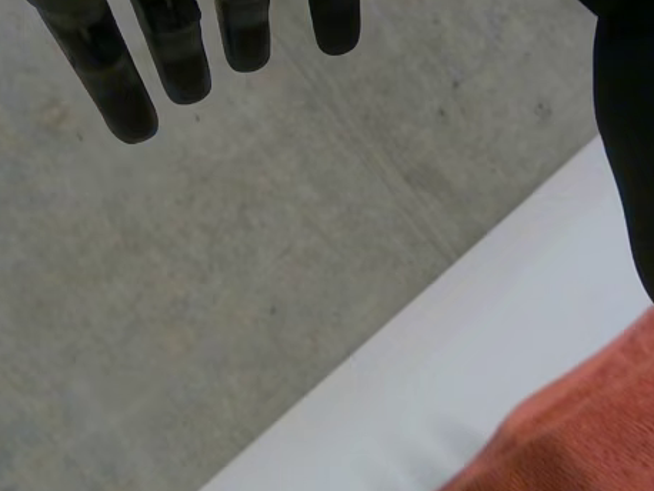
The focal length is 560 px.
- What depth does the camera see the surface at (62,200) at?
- approximately 60.3 cm
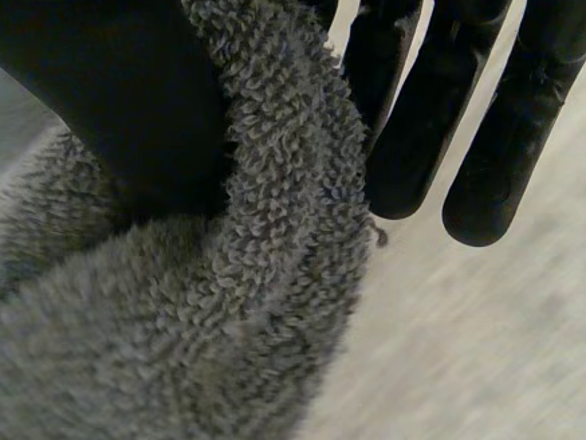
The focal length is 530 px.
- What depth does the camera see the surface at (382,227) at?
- approximately 59.6 cm
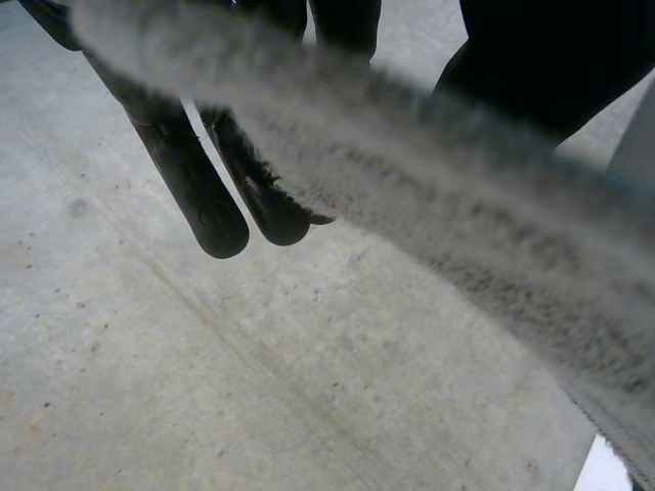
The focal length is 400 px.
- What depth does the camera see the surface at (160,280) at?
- approximately 77.0 cm
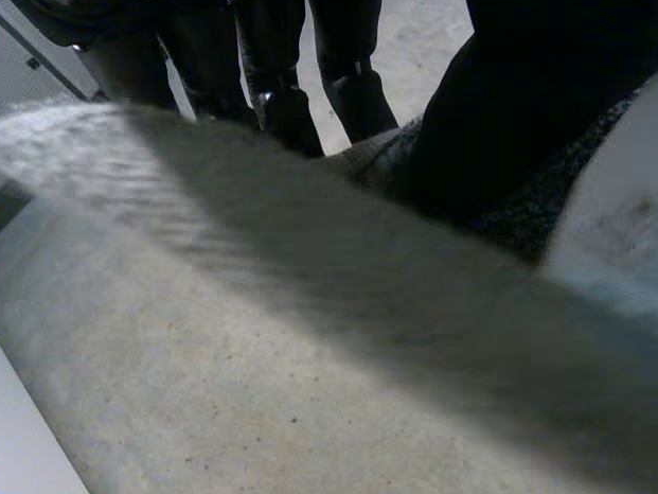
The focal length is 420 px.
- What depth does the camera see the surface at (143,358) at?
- approximately 76.0 cm
